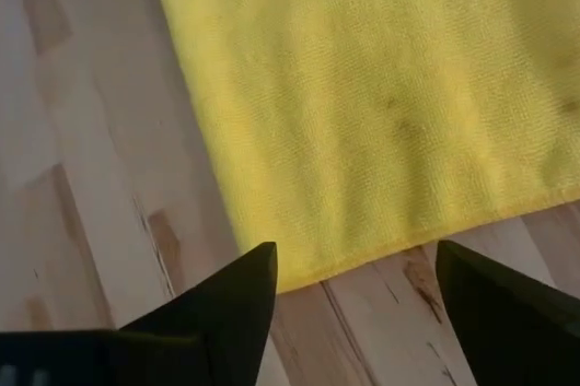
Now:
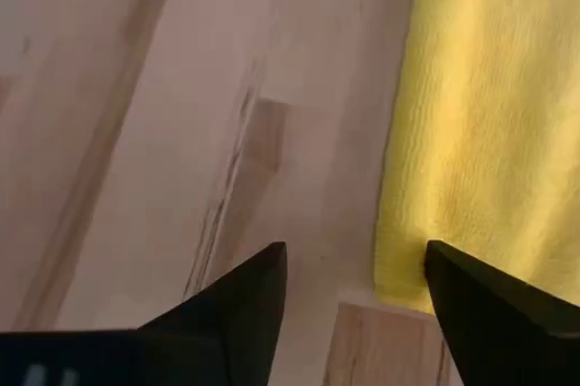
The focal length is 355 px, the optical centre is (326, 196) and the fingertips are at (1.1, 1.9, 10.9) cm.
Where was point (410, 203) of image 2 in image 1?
[248, 225]
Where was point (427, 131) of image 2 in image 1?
[231, 179]
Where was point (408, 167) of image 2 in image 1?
[234, 205]
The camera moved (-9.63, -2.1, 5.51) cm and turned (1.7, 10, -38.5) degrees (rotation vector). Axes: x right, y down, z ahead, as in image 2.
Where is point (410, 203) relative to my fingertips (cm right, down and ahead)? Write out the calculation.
Same point in image 1: (248, 225)
Lens distortion: small
With the camera's turn undone = (248, 225) rotated by (-1.7, -10, 38.5) degrees = (180, 158)
Parallax in x = 180 - 410 = -230 px
Pixels from centre = 180 - 326 = -146 px
Depth = (focal length * move right - pixels from centre * move ahead) / parallax = (355 * (-9.63) - (-146) * 5.51) / (-230) = (-3418.65 - (-804.46)) / (-230) = -2614.19 / (-230) = 11.4 cm
Right of the camera = (x - centre x) * depth / focal length = (410 - 326) * 11.4 / 355 = 2.7 cm
Down from the camera = (y - centre y) * depth / focal length = (203 - 196) * 11.4 / 355 = 0.2 cm
From the fingertips = (right, down, depth) - fingertips = (2.7, 0.2, 11.4) - (1.1, 1.9, 10.9) = (1.6, -1.7, 0.5) cm
Between the fingers? maybe
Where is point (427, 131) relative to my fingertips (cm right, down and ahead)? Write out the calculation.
Same point in image 1: (231, 179)
Lens distortion: small
With the camera's turn undone = (231, 179) rotated by (-1.7, -10, 38.5) degrees = (196, 109)
Parallax in x = 196 - 427 = -231 px
Pixels from centre = 196 - 326 = -130 px
Depth = (focal length * move right - pixels from centre * move ahead) / parallax = (355 * (-9.63) - (-130) * 5.51) / (-231) = (-3418.65 - (-716.3)) / (-231) = -2702.35 / (-231) = 11.7 cm
Right of the camera = (x - centre x) * depth / focal length = (427 - 326) * 11.7 / 355 = 3.3 cm
Down from the camera = (y - centre y) * depth / focal length = (131 - 196) * 11.7 / 355 = -2.1 cm
From the fingertips = (right, down, depth) - fingertips = (3.3, -2.1, 11.7) - (1.1, 1.9, 10.9) = (2.2, -4.0, 0.8) cm
Between the fingers? no
